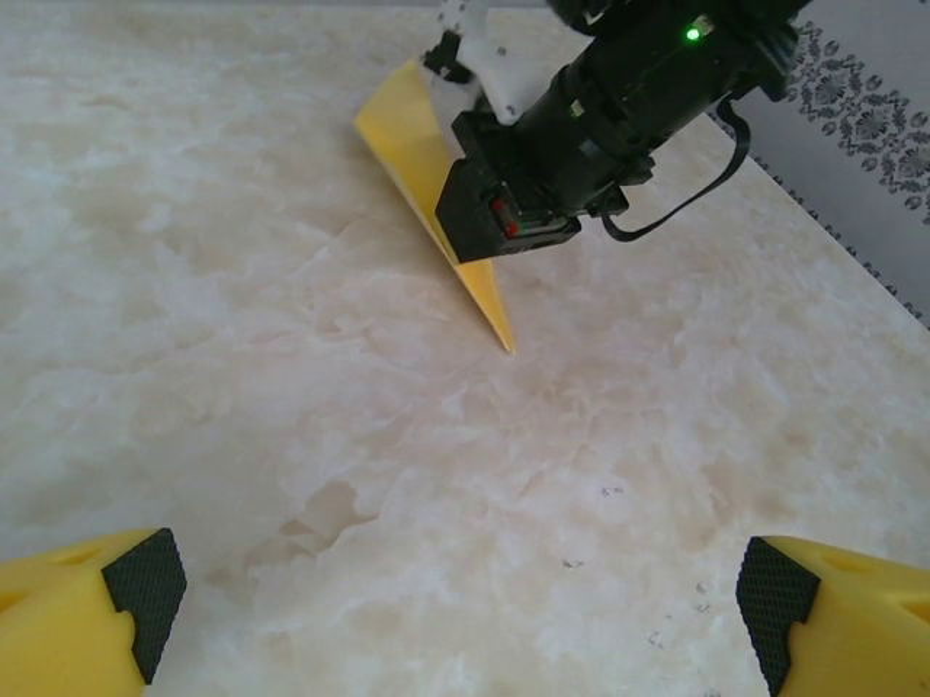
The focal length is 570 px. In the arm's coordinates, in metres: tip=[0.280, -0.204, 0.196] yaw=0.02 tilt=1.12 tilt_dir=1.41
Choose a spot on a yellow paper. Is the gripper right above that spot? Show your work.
Yellow paper: pixel (398, 127)
Where the gripper would land: (307, 684)
Offset right in the picture: about 0.002 m
Offset up in the picture: about 0.322 m
Picture right, in the arm's axes = (cos(yaw), sin(yaw)) = (cos(0.02), sin(0.02)) = (1.000, 0.020)
Picture up, in the arm's axes = (-sin(yaw), cos(yaw)) = (-0.020, 1.000)
Move = offset right * picture right + offset up * picture up = 0.002 * (1.000, 0.020) + 0.322 * (-0.020, 1.000) = (-0.004, 0.322) m
New position = tip + move = (0.280, -0.204) + (-0.004, 0.322) = (0.276, 0.118) m
Length of the move = sqrt((-0.004)^2 + 0.322^2) = 0.322 m
Lined up (within 0.02 m)? 0.322 >= 0.02, so no
